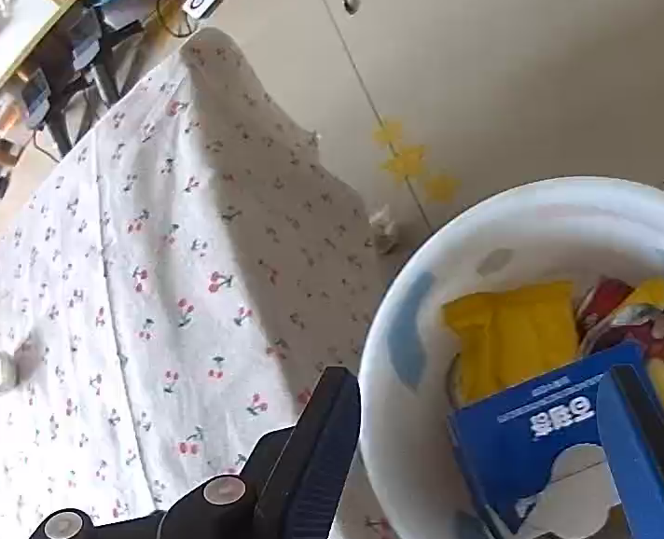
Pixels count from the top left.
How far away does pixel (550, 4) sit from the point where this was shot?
60.9 centimeters

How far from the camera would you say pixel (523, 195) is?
23.5 centimeters

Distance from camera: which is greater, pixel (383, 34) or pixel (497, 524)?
pixel (383, 34)

